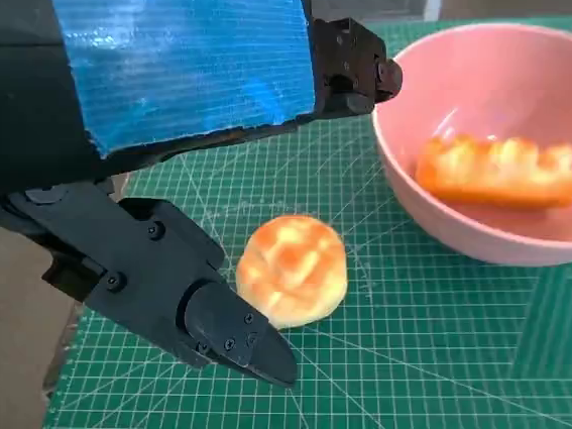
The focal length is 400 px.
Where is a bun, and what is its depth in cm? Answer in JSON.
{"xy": [294, 267], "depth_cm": 25.0}
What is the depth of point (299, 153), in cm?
36.4
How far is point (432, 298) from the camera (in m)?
0.280
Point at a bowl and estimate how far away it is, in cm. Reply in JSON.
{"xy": [448, 237], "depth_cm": 23.8}
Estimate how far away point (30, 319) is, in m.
0.287
